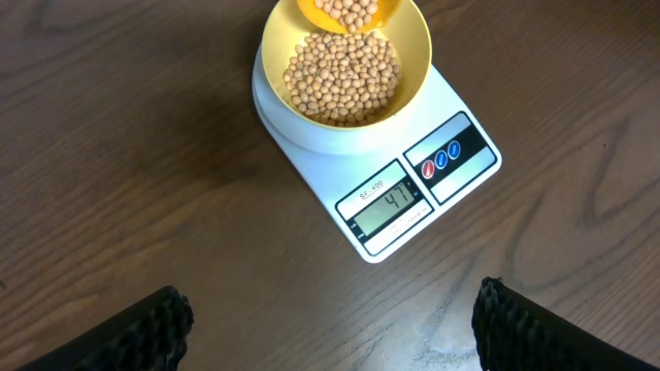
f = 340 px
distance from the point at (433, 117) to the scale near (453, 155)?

36mm

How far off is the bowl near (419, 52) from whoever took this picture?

252mm

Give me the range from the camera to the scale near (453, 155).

289mm

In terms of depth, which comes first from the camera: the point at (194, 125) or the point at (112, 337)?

The point at (112, 337)

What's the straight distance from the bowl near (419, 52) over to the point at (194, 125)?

208mm

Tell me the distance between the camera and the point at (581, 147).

312mm

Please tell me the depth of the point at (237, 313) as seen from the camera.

286mm

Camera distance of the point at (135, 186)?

302mm

